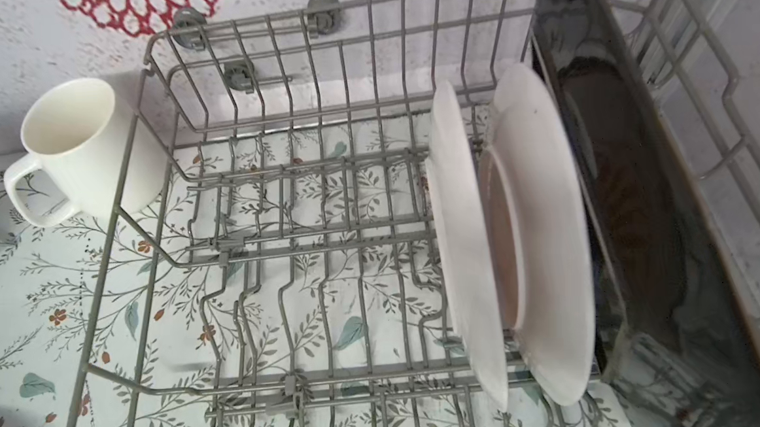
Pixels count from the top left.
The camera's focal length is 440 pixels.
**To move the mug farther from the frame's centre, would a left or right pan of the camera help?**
Right

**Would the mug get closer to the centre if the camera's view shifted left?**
Yes

